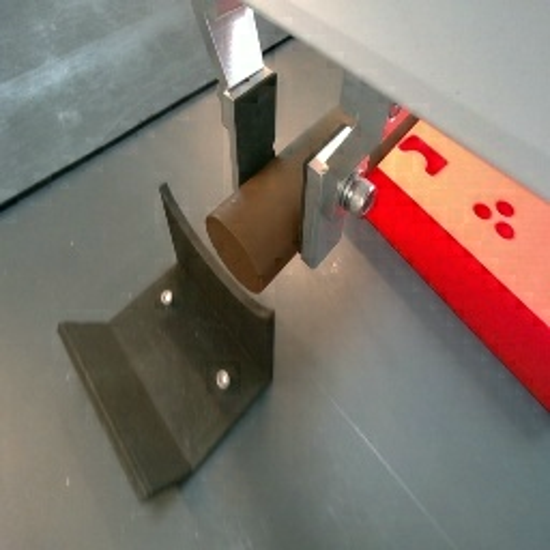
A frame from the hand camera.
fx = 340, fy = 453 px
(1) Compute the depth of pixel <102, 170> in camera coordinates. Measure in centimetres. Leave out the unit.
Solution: 37.1
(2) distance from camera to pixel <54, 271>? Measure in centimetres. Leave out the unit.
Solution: 30.9
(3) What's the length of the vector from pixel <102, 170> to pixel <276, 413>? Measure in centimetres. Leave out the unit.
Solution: 28.0
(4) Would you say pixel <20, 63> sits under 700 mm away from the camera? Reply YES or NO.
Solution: YES
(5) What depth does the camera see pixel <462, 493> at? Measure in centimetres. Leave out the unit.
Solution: 22.5
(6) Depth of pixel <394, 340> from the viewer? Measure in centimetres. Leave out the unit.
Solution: 27.8
